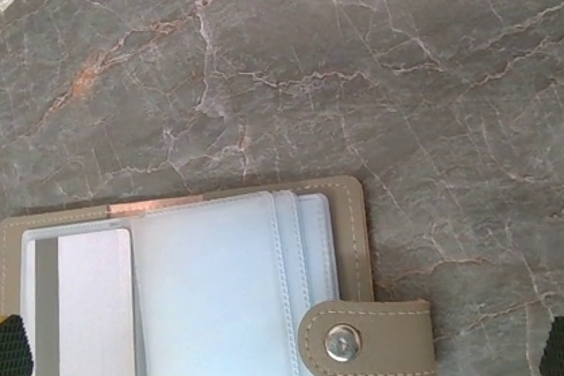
**Question:** In gripper-forward terms, how far away is the tan cover at pixel (396, 355) from the tips?
**Answer:** 3.6 cm

**Question:** Relative to my fingertips, how far to the side is the tan cover at pixel (396, 355)?
**Answer:** 3.1 cm right

**Question:** In the eye-in-hand camera, how far vertically is the tan cover at pixel (396, 355) from the gripper's approach line?
**Answer:** 4.3 cm down

